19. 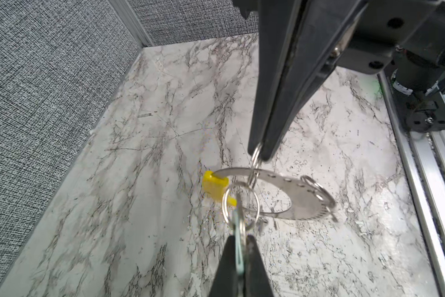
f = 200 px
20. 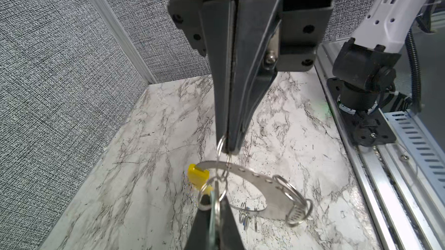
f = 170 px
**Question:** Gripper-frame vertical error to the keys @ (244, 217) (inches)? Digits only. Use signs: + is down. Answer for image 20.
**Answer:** 9.0

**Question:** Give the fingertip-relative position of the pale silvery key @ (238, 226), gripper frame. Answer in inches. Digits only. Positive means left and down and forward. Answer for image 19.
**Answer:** (0.0, -0.4, 0.2)

